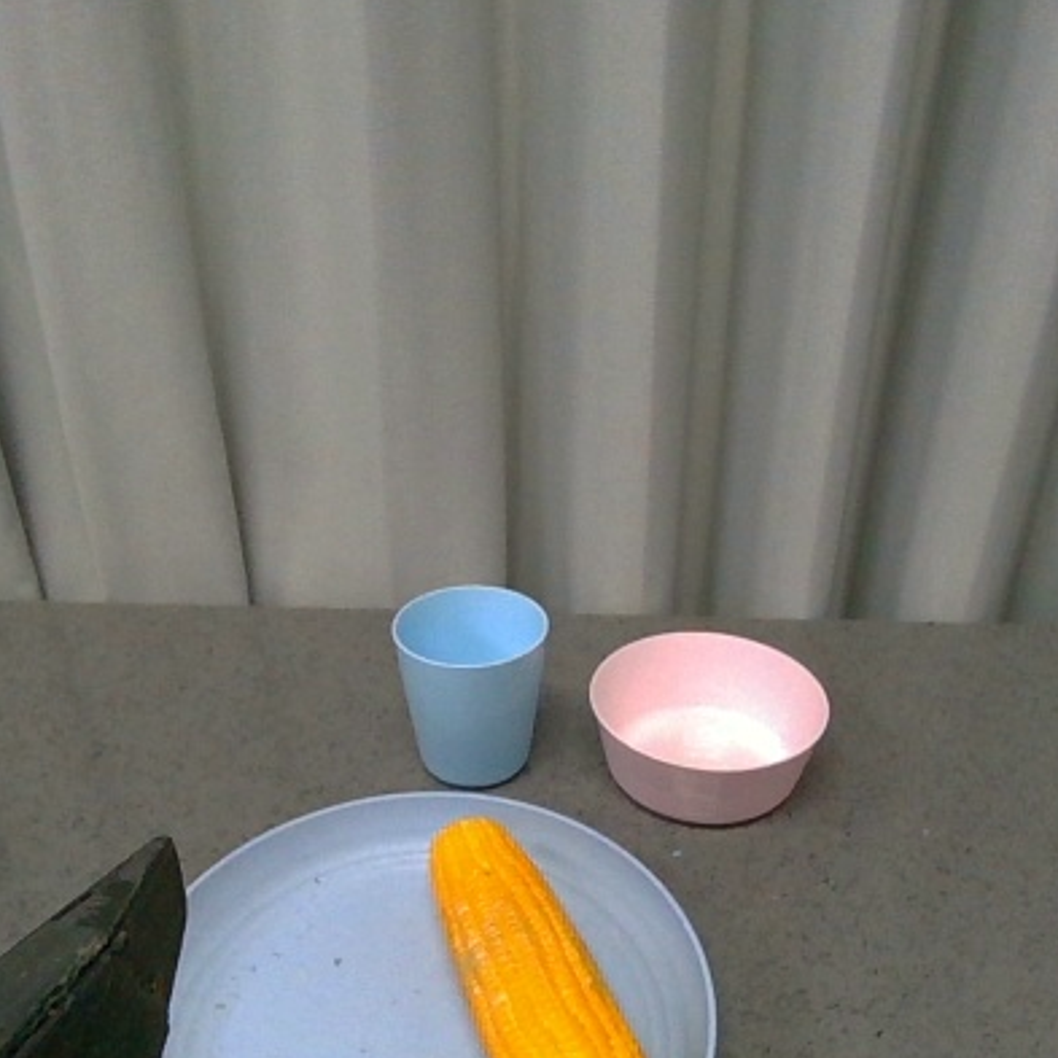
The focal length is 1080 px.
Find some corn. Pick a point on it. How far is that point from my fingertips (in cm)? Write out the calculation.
Where the fingertips would meet: pixel (596, 864), depth ≈ 10.0 cm
Corn: pixel (561, 1048), depth ≈ 35.9 cm
Forward = object depth − fingertip depth = 35.9 − 10.0 = 25.9 cm
Right of the fingertips ≈ 0.9 cm
Down from the fingertips ≈ 12.0 cm
Straight-line distance = √(forward² + right² + down²) = √(25.9² + 0.9² + 12.0²) = 28.6 cm
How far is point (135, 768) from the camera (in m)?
0.57
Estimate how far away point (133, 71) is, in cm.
52.4
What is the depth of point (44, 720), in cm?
60.5
